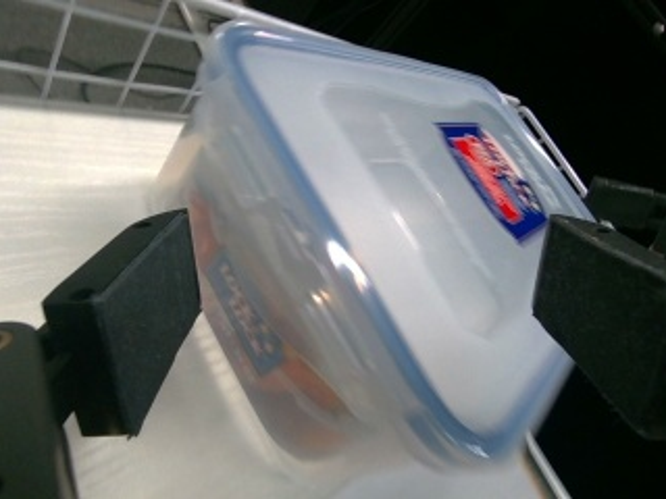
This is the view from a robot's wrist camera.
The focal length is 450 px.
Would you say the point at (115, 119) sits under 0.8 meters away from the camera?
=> yes
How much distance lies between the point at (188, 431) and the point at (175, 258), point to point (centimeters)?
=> They're about 25.4 centimeters apart.
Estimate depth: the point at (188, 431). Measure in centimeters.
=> Somewhere near 30.9 centimeters.
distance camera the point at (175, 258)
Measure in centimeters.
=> It's 9.7 centimeters away.
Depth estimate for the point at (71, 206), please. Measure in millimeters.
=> Its depth is about 346 millimeters.
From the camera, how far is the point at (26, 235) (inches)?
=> Around 12.3 inches.
